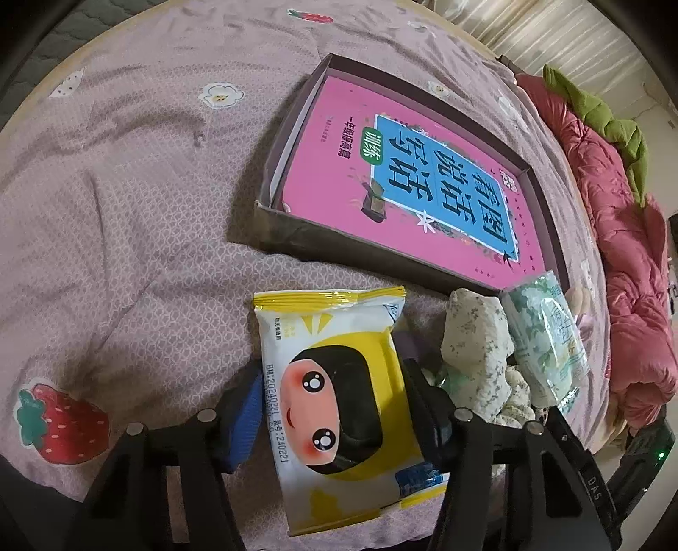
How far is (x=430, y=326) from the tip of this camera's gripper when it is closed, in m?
0.065

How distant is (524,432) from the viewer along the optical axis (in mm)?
60

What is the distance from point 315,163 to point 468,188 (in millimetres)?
152

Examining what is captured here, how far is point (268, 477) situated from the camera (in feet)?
0.361

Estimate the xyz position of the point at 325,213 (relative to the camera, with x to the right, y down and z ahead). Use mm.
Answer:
(-6, -49, 149)

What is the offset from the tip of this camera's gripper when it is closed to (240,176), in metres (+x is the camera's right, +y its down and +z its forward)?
(-0.060, -0.110, 0.013)

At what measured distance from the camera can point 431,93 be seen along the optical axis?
250 mm

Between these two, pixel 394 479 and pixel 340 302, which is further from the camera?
pixel 340 302

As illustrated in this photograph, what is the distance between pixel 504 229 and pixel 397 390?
216mm

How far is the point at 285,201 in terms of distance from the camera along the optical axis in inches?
5.45

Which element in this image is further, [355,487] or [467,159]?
[467,159]

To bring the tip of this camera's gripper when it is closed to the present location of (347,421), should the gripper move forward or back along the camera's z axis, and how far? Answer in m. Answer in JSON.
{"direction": "back", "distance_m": 0.037}

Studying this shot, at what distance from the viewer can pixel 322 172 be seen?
15.8cm

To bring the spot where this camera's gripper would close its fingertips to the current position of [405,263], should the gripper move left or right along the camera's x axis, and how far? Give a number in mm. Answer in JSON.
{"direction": "right", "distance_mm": 36}

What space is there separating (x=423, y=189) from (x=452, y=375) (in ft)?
0.480

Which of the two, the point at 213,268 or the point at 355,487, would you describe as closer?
the point at 355,487

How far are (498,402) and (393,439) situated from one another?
0.155 ft

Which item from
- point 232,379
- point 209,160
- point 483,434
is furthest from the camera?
point 209,160

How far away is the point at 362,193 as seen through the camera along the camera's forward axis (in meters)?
0.164

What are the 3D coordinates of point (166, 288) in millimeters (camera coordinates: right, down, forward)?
(-83, -4, 108)

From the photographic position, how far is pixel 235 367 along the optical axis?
115 mm

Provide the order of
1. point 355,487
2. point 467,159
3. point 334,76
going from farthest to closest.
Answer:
point 467,159
point 334,76
point 355,487

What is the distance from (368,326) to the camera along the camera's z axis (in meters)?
0.113

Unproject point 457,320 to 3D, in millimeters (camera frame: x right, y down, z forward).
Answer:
(57, 11, 113)

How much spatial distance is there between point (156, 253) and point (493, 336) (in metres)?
0.159

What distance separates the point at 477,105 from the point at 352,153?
301mm

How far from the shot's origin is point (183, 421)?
0.324ft
